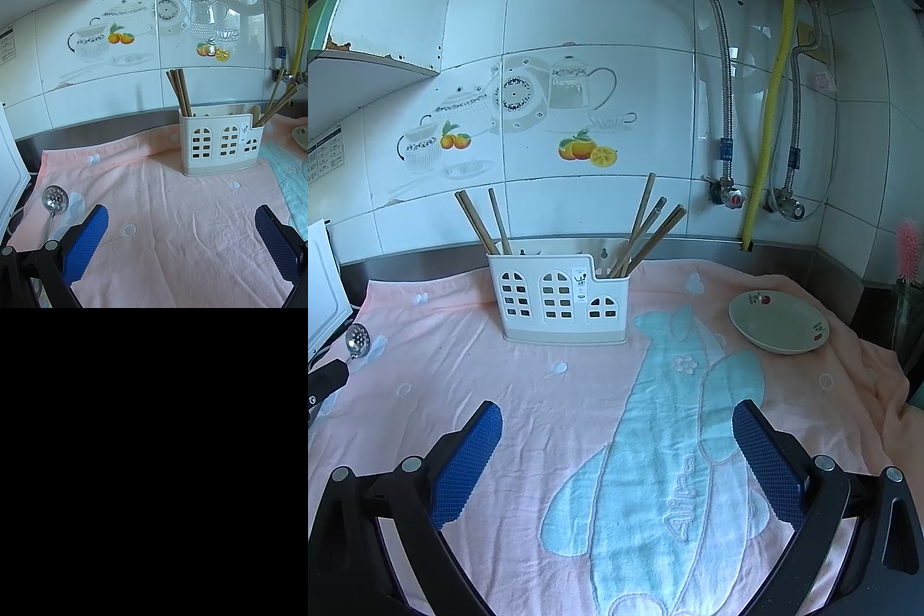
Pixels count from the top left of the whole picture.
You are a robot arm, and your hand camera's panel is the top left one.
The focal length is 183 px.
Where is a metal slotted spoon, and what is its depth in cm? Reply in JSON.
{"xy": [54, 203], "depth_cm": 30.8}
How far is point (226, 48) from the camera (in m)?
0.439
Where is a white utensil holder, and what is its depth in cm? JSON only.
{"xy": [220, 147], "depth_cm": 38.6}
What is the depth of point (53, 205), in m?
0.307
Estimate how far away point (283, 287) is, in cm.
18.2
